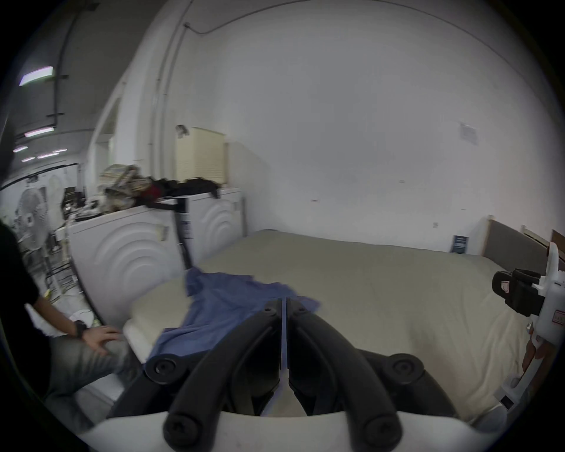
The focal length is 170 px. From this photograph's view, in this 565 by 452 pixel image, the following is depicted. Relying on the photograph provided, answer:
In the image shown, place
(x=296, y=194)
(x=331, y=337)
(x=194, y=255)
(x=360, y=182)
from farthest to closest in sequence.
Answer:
1. (x=296, y=194)
2. (x=360, y=182)
3. (x=194, y=255)
4. (x=331, y=337)

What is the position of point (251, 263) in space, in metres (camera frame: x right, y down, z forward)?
(-0.157, 0.186, 0.826)

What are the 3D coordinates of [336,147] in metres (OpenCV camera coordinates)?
(0.397, -0.578, 1.101)

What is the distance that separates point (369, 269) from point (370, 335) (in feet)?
1.35

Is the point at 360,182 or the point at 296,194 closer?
the point at 360,182

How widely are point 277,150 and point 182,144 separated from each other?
77.8 centimetres

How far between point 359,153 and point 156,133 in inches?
74.07

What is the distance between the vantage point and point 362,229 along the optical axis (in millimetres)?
1179

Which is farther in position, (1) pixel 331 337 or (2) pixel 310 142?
(2) pixel 310 142

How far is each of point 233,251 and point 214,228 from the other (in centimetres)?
23.0

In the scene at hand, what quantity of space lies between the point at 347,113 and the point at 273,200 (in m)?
0.92

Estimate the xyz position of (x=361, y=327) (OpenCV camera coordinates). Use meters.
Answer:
(0.244, 0.312, 0.419)

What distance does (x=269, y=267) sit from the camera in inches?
30.83

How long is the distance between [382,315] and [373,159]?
101.8cm

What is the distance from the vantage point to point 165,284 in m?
0.60

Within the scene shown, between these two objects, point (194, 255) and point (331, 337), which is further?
point (194, 255)

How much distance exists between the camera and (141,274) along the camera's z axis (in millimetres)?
564

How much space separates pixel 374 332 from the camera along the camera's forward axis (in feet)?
1.28

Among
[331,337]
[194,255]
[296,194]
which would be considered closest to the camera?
[331,337]

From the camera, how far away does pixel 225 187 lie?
54.85 inches

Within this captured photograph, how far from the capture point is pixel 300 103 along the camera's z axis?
3.582ft

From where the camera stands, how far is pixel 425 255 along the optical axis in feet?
2.79

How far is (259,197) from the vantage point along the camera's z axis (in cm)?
143.2
